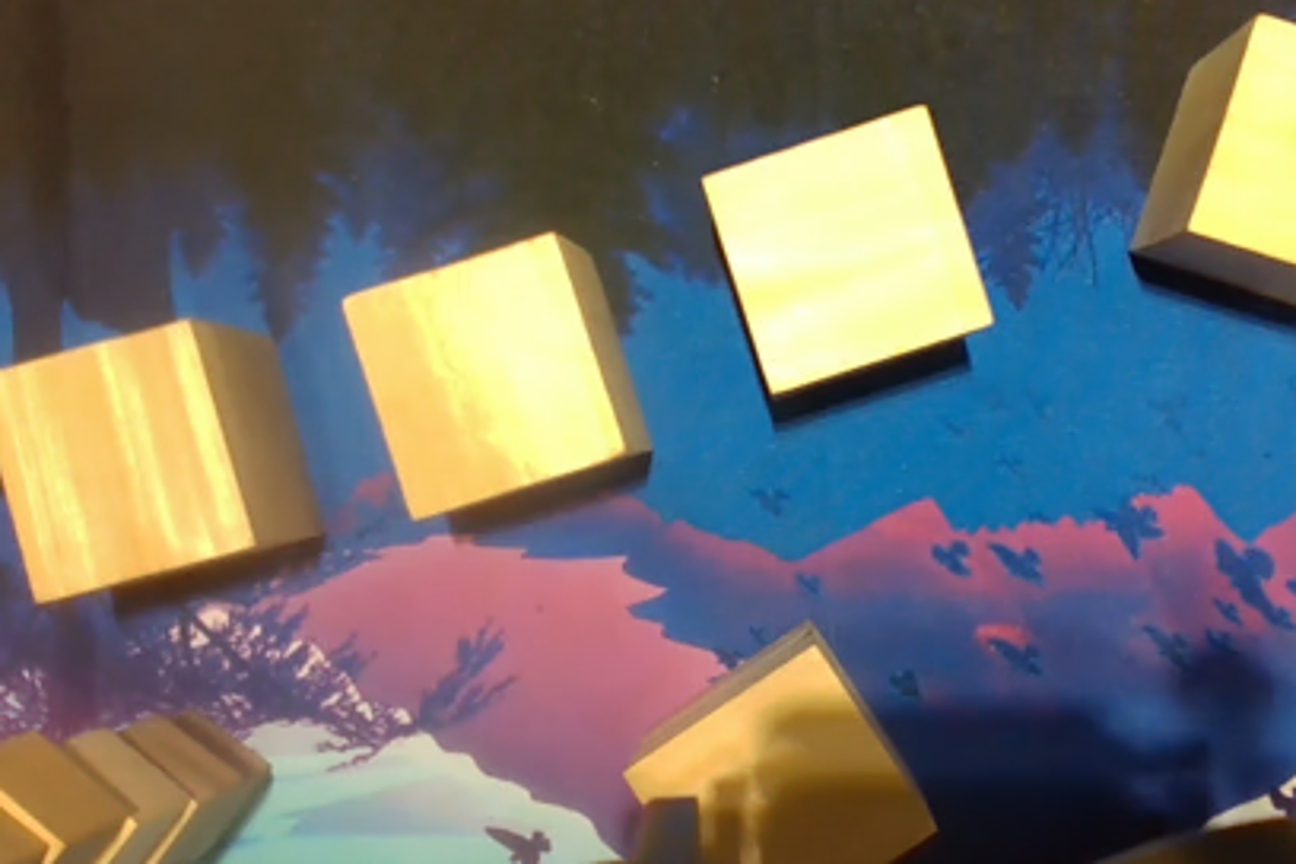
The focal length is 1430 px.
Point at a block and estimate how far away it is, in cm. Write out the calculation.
Pixel: (840, 217)
Edge pixels: (734, 288), (960, 214)
Apparent span = √((960 - 734)² + (288 - 214)²) = 238 px
Actual span ≈ 6.1 cm
Depth = focal length × actual span / apparent span = 1430 × 6.1 / 238 = 36.7 cm
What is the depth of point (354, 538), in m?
0.426
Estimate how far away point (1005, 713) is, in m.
0.426
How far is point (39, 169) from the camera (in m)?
0.424
